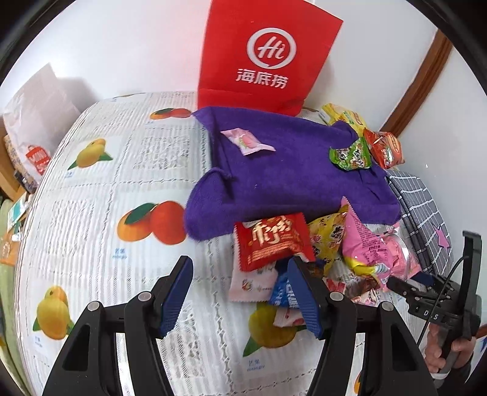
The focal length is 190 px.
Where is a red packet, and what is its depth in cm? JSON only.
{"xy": [266, 241], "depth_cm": 16.6}
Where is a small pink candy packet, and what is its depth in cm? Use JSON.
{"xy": [242, 138], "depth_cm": 24.9}
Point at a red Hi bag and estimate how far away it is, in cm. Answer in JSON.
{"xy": [266, 51], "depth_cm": 22.6}
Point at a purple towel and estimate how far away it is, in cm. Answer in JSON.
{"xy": [262, 185], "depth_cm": 24.5}
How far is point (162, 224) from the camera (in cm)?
18.8
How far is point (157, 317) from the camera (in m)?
0.064
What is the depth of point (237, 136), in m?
0.265
